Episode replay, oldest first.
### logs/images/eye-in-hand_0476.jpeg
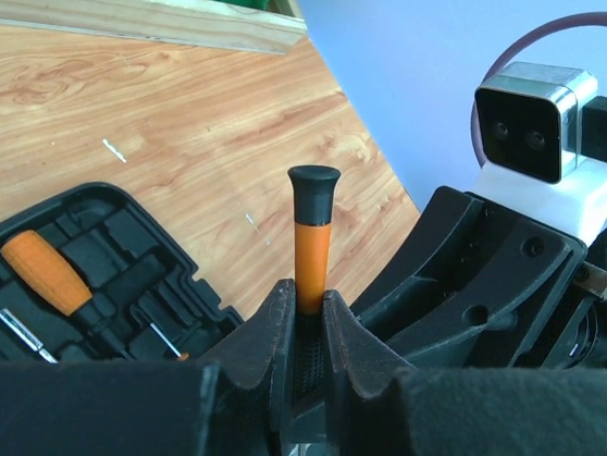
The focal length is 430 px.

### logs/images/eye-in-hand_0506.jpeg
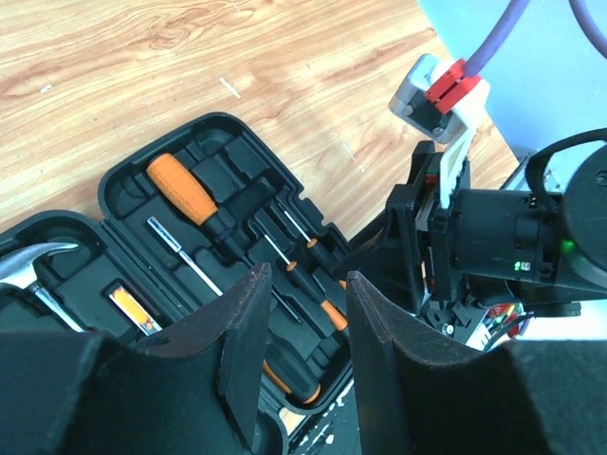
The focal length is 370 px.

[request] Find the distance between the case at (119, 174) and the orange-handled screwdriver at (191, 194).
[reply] About 5.4 cm
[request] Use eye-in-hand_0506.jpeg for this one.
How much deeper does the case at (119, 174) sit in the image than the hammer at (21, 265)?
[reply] About 4.0 cm
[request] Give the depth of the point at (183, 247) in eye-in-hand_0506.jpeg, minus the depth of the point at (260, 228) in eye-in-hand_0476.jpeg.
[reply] -15.7 cm
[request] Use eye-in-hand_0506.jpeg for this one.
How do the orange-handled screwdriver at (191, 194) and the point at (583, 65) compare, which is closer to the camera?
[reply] The orange-handled screwdriver at (191, 194)
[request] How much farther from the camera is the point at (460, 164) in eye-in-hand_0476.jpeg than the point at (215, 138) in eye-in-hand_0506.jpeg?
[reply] 32.0 cm
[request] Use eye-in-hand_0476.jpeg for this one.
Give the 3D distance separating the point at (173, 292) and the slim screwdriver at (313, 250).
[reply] About 24.0 cm
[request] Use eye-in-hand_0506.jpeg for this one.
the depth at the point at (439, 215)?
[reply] About 21.2 cm
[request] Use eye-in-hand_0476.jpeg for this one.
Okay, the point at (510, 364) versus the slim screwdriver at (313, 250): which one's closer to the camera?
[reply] The slim screwdriver at (313, 250)
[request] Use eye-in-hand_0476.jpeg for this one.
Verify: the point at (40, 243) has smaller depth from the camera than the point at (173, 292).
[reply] Yep
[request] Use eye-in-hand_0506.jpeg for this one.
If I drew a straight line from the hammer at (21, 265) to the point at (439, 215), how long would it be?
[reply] About 26.6 cm
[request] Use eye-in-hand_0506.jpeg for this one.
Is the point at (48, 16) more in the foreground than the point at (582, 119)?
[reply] Yep
